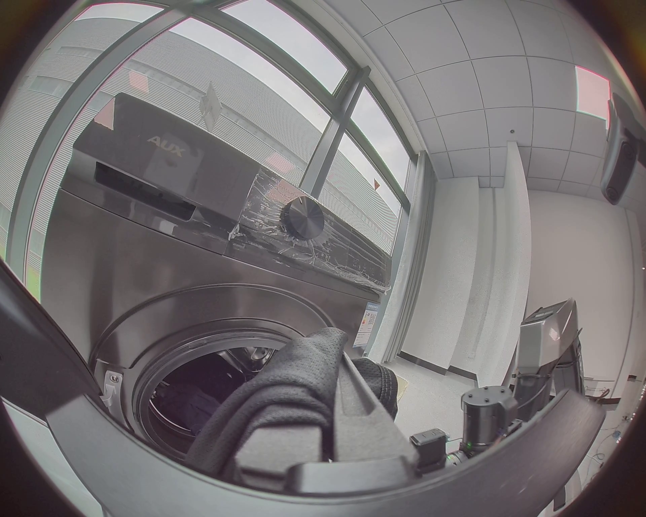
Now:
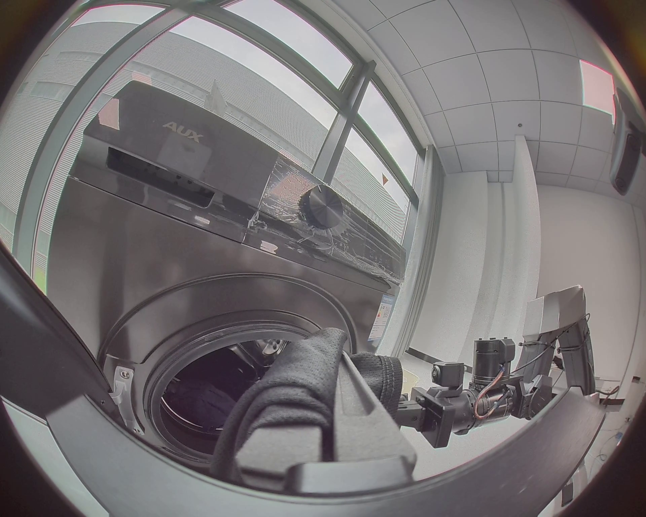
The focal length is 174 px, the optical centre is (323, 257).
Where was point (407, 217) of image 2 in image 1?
[399, 222]
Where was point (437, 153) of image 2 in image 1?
[429, 159]
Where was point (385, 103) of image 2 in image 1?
[379, 108]
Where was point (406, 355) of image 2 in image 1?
[397, 359]
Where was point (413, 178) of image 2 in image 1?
[405, 183]
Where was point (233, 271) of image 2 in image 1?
[215, 282]
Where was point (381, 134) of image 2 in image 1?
[374, 139]
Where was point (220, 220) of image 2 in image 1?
[202, 233]
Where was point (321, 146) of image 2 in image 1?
[314, 149]
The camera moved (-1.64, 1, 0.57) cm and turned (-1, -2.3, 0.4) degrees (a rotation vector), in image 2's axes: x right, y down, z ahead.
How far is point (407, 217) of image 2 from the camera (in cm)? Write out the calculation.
In image 1: (399, 222)
Lens distortion: too large to triangulate
Estimated depth ≈ 207.2 cm
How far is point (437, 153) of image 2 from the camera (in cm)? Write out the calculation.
In image 1: (429, 159)
Lens distortion: too large to triangulate
Estimated depth ≈ 200.8 cm
